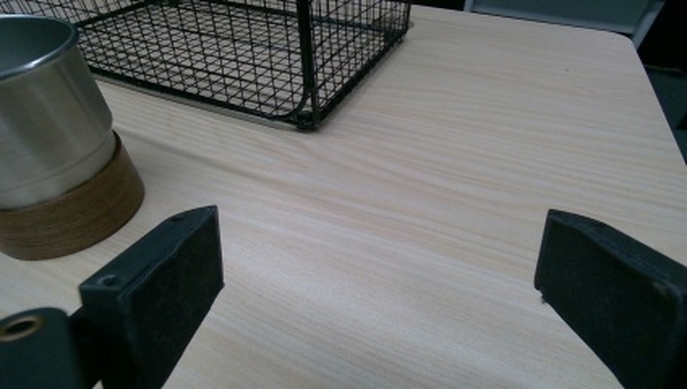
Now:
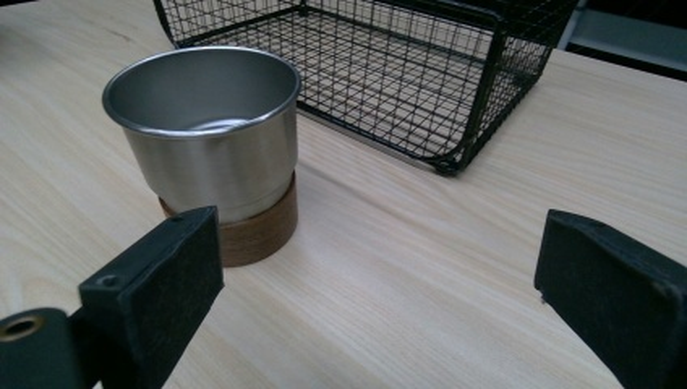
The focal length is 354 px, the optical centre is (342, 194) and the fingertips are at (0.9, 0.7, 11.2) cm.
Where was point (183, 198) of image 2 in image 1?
out of view
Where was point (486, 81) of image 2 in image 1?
[304, 25]
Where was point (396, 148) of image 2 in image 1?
[253, 113]
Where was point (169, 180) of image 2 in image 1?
out of view
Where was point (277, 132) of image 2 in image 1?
[58, 86]
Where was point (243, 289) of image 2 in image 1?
[74, 276]
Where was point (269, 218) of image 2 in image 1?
[86, 193]
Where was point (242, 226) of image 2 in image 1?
[50, 206]
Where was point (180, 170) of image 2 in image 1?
out of view
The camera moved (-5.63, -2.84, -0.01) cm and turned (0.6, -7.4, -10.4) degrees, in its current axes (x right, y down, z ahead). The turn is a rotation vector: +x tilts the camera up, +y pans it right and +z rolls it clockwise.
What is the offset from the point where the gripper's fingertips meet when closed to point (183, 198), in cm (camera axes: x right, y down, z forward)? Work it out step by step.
In image 1: out of view, so can't triangulate
Estimated depth ≈ 14.6 cm
Right of the camera = (x − centre x) × depth / focal length = (183 − 342) × 14.6 / 354 = -6.6 cm
Down from the camera = (y − centre y) × depth / focal length = (198 − 194) × 14.6 / 354 = 0.2 cm
From the fingertips = (right, down, depth) − fingertips = (-6.6, 0.2, 14.6) − (0.9, 0.7, 11.2) = (-7.5, -0.5, 3.4) cm
Between the fingers? no
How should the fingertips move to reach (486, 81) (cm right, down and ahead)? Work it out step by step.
In image 1: (304, 25)
Lens distortion: small
Corrected for the turn = (304, 25) rotated by (-0.6, 7.4, 10.4) degrees = (380, 30)
Parallax in x = 380 − 486 = -106 px
Pixels from centre = 380 − 342 = 38 px
Depth = (focal length × move right − pixels from centre × move ahead) / parallax = (354 × (-5.63) − 38 × (-0.01)) / (-106) = (-1993.02 − (-0.38)) / (-106) = -1992.64 / (-106) = 18.8 cm
Right of the camera = (x − centre x) × depth / focal length = (486 − 342) × 18.8 / 354 = 7.6 cm
Down from the camera = (y − centre y) × depth / focal length = (81 − 194) × 18.8 / 354 = -6.0 cm
From the fingertips = (right, down, depth) − fingertips = (7.6, -6.0, 18.8) − (0.9, 0.7, 11.2) = (6.7, -6.7, 7.6) cm
Between the fingers? no
